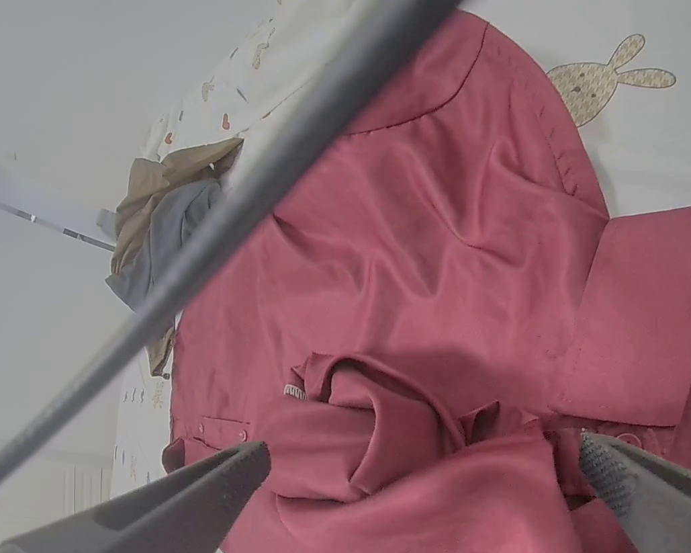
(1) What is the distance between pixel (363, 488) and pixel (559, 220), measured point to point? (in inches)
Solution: 5.3
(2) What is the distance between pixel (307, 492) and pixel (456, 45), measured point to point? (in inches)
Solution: 9.9
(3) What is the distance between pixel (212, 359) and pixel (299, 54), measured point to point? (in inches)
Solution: 19.3
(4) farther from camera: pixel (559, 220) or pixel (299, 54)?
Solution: pixel (299, 54)
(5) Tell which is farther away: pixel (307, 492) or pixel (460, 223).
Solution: pixel (460, 223)
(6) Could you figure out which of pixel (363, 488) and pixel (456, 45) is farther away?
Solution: pixel (456, 45)
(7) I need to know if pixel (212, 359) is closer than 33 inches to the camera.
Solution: yes
